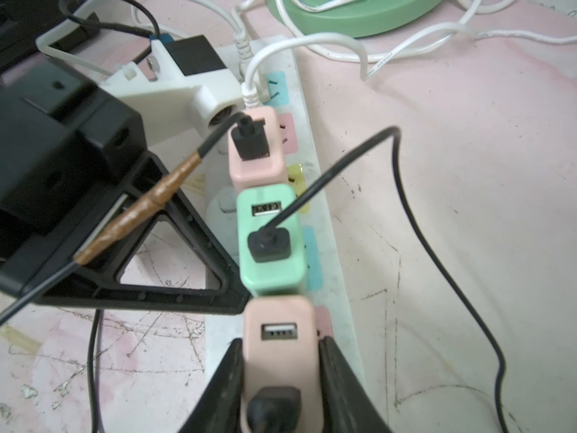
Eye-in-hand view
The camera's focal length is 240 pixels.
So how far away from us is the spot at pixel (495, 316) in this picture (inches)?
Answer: 5.8 in
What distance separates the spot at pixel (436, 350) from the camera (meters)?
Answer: 0.143 m
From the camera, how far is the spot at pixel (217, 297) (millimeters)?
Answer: 117 mm
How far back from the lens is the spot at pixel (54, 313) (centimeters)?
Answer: 16.6 cm
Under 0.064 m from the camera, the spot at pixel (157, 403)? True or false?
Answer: false
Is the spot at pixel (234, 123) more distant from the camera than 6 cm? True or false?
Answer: true
